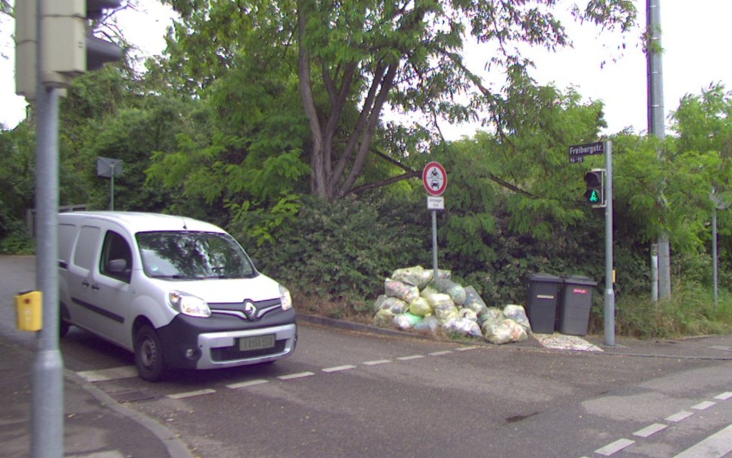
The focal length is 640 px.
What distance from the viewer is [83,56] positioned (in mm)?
3196

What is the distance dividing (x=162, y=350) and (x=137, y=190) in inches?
581

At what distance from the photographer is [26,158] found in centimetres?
2613

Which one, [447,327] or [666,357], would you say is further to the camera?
[447,327]

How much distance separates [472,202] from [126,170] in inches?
457

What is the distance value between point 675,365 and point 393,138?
7.21 m

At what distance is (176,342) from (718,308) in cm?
1257

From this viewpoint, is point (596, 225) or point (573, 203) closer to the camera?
point (596, 225)

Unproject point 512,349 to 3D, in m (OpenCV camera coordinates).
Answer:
(2.23, 1.76, 9.73)

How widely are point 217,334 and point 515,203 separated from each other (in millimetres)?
7223

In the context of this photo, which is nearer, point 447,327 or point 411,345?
point 411,345

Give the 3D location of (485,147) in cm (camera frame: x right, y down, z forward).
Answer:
(225, -147, 1207)

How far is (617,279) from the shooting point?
1310cm

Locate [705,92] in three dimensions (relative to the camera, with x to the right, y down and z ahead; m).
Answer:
(10.09, -3.89, 19.28)

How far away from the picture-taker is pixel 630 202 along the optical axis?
43.0ft

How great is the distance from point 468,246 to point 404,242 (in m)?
1.22

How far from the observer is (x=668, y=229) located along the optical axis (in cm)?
1241

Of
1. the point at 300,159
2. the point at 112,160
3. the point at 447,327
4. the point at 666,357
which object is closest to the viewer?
the point at 666,357

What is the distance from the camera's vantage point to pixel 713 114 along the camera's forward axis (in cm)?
2021

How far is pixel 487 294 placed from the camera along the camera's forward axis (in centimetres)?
1218

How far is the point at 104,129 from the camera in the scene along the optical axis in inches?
851

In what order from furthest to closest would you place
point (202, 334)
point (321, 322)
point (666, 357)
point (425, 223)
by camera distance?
point (425, 223), point (321, 322), point (666, 357), point (202, 334)

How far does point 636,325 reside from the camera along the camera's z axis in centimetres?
1212
